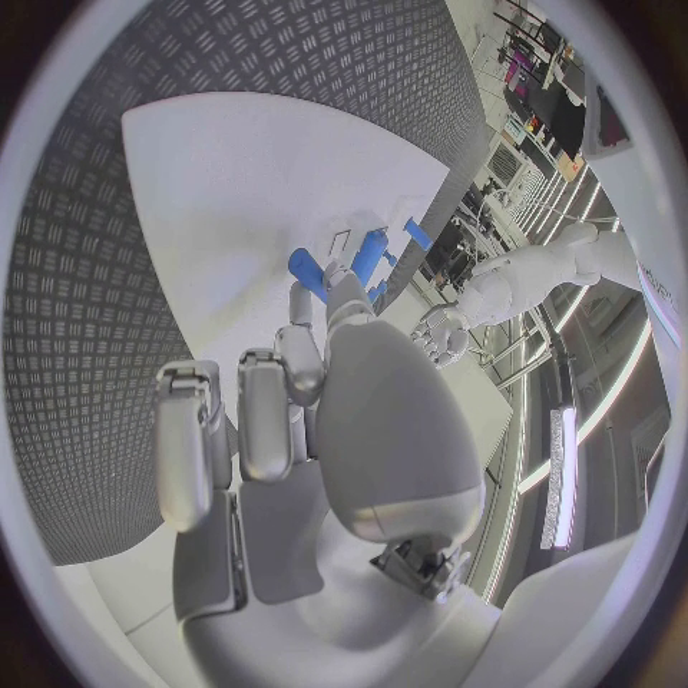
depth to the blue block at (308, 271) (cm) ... 12
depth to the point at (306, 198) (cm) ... 11
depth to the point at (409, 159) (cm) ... 15
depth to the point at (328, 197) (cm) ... 12
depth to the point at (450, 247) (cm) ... 161
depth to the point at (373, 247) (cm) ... 16
